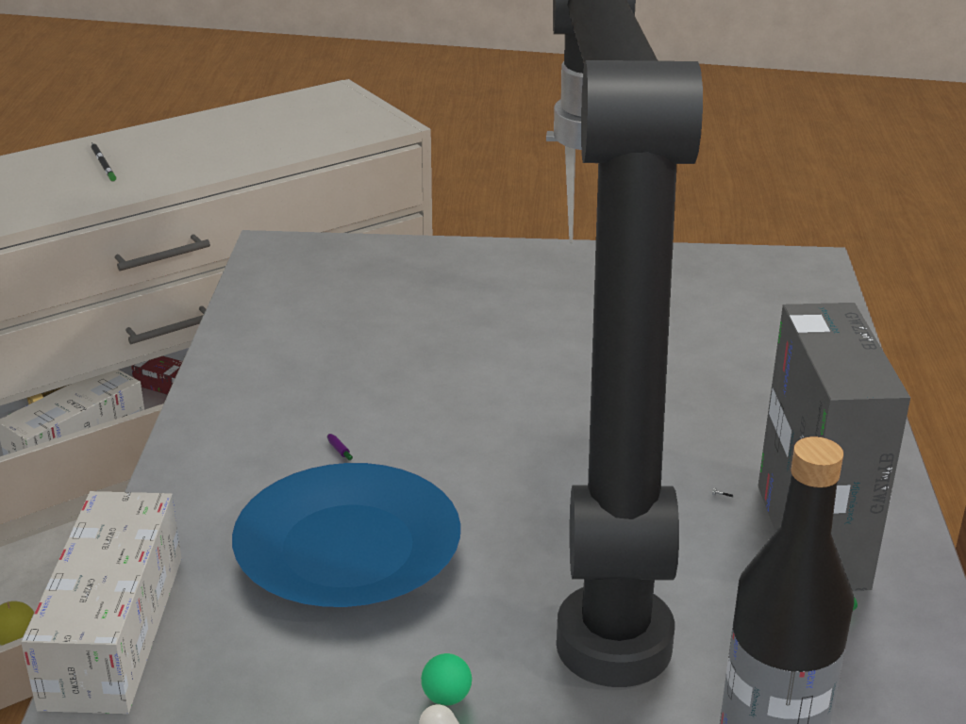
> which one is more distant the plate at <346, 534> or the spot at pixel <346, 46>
spot at pixel <346, 46>
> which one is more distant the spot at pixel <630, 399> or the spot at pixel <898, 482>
spot at pixel <898, 482>
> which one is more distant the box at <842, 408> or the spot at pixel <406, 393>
spot at pixel <406, 393>
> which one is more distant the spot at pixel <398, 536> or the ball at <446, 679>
spot at pixel <398, 536>
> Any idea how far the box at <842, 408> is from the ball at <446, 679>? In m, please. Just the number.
0.38
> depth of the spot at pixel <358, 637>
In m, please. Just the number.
1.15
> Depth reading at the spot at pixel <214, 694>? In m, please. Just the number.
1.10
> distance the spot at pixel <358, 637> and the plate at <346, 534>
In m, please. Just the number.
0.13
